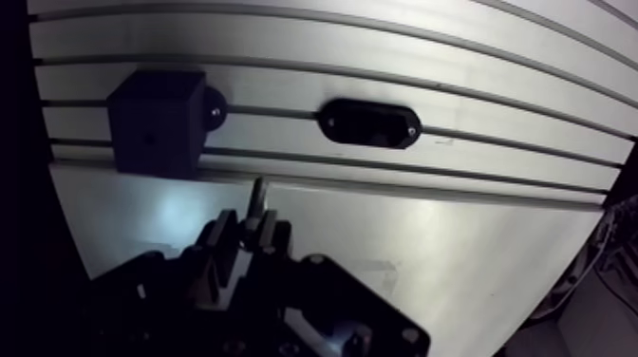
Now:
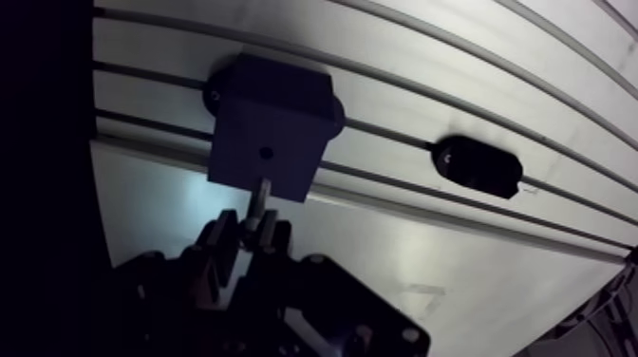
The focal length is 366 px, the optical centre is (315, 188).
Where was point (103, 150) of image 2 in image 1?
[61, 170]
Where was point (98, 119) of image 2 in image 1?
[53, 146]
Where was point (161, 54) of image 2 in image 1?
[84, 85]
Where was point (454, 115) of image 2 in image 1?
[326, 81]
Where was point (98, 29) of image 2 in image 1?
[39, 75]
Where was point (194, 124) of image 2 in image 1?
hidden
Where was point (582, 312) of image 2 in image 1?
[573, 273]
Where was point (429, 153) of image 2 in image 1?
[316, 122]
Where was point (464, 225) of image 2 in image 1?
[383, 190]
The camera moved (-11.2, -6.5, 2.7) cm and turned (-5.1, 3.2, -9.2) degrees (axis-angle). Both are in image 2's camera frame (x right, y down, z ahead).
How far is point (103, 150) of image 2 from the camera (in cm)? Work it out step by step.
Same point in image 1: (61, 170)
Lens distortion: too large to triangulate
Depth ≈ 31.1 cm
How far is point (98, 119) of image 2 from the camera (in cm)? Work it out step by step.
Same point in image 1: (53, 146)
Lens distortion: too large to triangulate
Depth ≈ 30.1 cm
